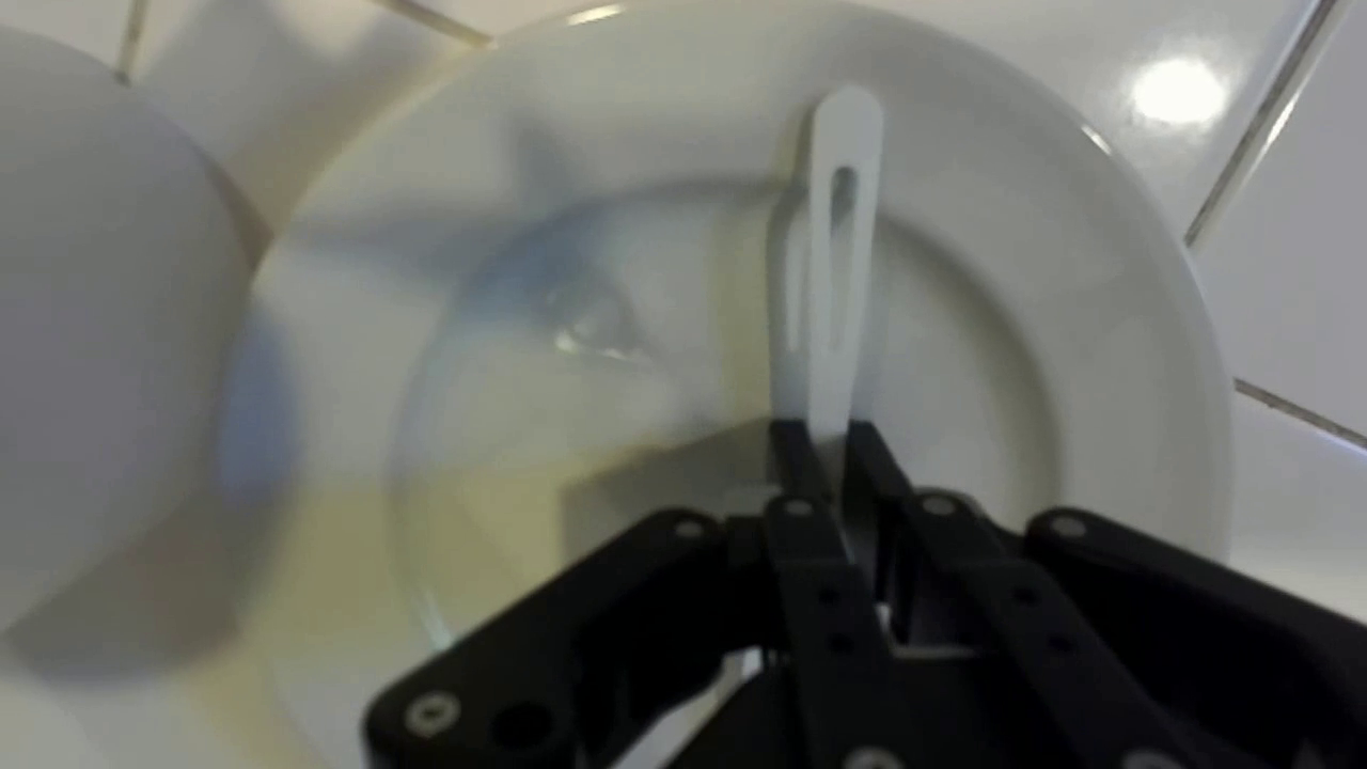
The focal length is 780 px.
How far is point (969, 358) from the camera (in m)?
0.167
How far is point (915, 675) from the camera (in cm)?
9.2
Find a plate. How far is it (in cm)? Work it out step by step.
Location: (500, 386)
Edges: (221, 447), (1160, 220)
Span in the image = sqrt((1160 - 221)^2 + (447 - 220)^2) = 966 px
Real span: about 19.5 cm
Distance from the camera = focal length * real span / span in the image = 780 * 19.5 / 966 = 15.7 cm
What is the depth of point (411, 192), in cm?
15.4
